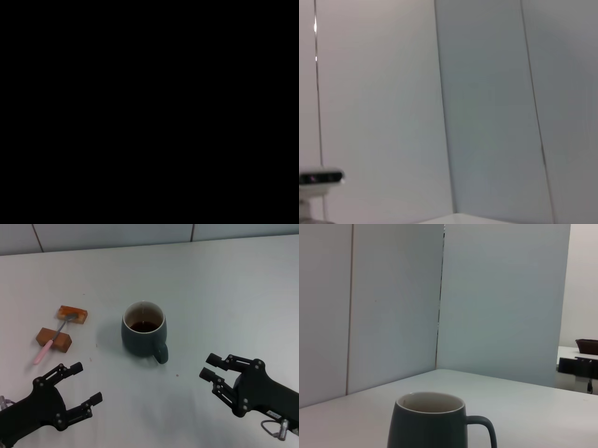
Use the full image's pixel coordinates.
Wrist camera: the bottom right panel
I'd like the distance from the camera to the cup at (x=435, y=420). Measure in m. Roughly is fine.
0.29 m.
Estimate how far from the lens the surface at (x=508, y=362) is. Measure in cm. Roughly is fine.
90 cm.
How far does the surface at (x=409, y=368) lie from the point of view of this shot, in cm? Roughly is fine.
82 cm.
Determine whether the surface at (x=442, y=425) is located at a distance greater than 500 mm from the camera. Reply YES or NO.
NO.
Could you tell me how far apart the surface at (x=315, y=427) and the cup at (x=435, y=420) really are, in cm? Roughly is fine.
25 cm.
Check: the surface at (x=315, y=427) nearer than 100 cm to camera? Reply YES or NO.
YES.
